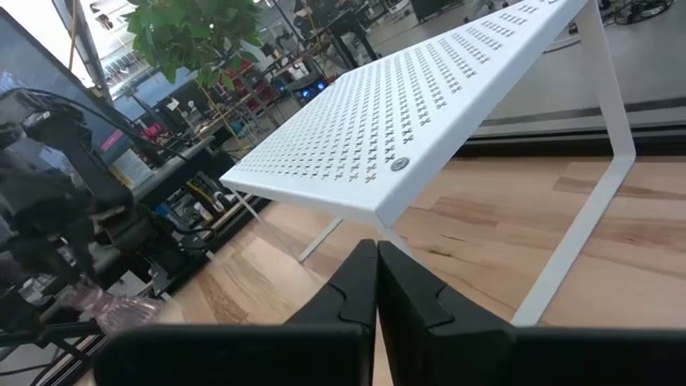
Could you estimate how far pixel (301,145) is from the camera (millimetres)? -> 320 millimeters
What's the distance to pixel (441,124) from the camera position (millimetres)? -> 181 millimeters
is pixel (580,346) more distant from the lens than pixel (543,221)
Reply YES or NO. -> NO
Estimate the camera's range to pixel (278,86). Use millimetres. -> 4684 millimeters
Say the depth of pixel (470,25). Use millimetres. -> 310 millimeters
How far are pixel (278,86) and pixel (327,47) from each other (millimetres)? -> 836 millimeters
